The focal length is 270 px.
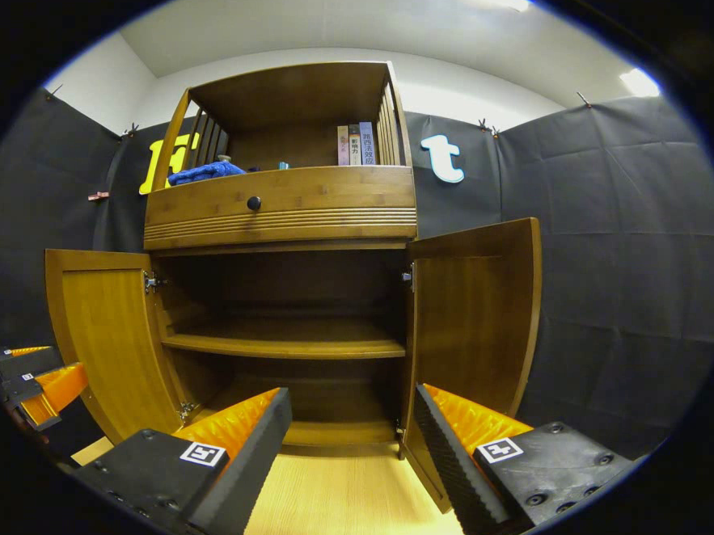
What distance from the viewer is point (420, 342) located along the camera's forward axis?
402 millimetres

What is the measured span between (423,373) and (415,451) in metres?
0.205

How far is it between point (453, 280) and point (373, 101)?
0.738 metres

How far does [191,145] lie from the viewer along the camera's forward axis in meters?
0.542

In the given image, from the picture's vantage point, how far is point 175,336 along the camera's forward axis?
46.7cm

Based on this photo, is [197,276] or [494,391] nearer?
[494,391]

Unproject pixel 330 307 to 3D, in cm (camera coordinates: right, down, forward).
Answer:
(-8.8, 15.1, 84.7)

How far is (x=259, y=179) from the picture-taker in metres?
0.427

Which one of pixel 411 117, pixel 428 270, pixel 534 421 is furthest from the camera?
pixel 411 117

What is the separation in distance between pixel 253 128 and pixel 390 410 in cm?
115.8

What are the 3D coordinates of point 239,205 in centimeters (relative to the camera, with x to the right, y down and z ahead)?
(-21.1, -12.8, 42.2)

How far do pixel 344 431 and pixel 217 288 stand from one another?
61.2cm

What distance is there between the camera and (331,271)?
0.850 m

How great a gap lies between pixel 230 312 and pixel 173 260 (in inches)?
13.92

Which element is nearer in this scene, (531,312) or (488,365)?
(531,312)

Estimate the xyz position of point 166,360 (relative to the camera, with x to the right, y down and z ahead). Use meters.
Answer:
(-0.424, 0.232, 0.426)

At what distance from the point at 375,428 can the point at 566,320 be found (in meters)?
0.829

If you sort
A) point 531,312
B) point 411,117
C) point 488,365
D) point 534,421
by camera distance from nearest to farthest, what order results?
1. point 531,312
2. point 488,365
3. point 534,421
4. point 411,117

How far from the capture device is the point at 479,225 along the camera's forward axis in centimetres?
106.5

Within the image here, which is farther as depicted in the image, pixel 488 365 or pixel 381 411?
pixel 381 411

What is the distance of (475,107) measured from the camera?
1110 mm

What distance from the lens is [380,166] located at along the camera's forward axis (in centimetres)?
44.4

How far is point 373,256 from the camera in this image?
0.863 metres
